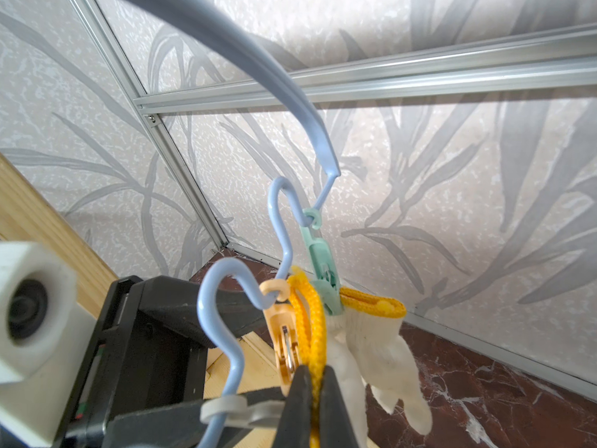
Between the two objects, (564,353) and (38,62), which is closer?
(564,353)

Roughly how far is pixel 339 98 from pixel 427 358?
1.268 feet

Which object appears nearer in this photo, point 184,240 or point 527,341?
point 527,341

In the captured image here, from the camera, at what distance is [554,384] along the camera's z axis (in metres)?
0.339

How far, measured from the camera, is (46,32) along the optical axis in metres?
0.497

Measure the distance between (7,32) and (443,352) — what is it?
865 mm

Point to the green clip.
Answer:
(321, 263)

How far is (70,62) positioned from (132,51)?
0.111 m

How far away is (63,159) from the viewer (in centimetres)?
54.8

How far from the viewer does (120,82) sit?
1.909ft

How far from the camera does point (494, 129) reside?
0.254 m

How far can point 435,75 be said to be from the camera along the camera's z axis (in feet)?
0.746

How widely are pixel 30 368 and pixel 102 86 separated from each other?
64.8 cm

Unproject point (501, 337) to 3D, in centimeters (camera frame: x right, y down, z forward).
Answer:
(32.1, 16.6, 39.5)

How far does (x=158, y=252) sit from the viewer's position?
717 mm

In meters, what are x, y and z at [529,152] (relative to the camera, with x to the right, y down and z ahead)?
(0.227, -0.066, 0.246)

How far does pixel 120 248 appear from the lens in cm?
65.1

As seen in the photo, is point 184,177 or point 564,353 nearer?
point 564,353
